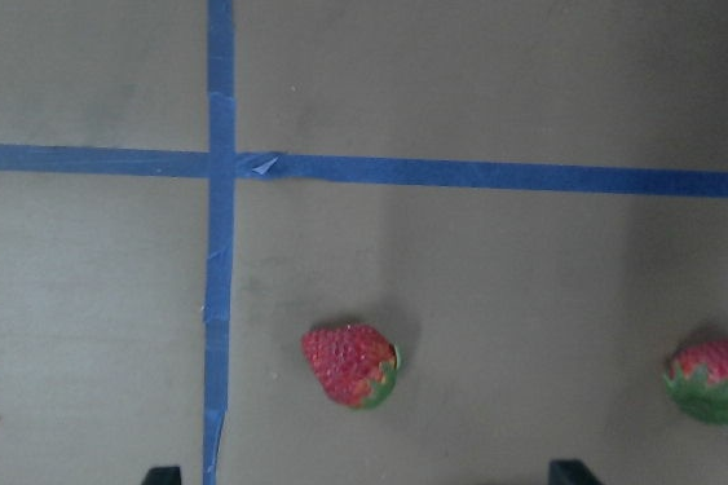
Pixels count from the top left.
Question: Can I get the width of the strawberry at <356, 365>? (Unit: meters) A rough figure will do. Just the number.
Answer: 0.03

